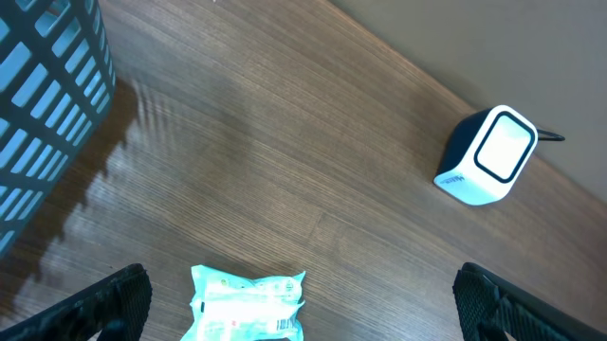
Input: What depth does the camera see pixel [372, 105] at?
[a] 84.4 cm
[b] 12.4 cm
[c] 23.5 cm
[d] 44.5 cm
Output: [d]
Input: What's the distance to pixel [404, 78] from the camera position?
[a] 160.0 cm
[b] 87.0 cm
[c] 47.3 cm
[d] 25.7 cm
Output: [c]
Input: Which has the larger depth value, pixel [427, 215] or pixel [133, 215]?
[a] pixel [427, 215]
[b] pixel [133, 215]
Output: [a]
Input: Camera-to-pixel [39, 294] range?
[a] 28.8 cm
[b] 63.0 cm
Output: [a]
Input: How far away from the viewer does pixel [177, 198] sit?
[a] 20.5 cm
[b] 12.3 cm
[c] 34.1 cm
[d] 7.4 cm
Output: [c]
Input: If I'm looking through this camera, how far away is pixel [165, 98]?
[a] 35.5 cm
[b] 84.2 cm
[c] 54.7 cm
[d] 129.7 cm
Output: [a]
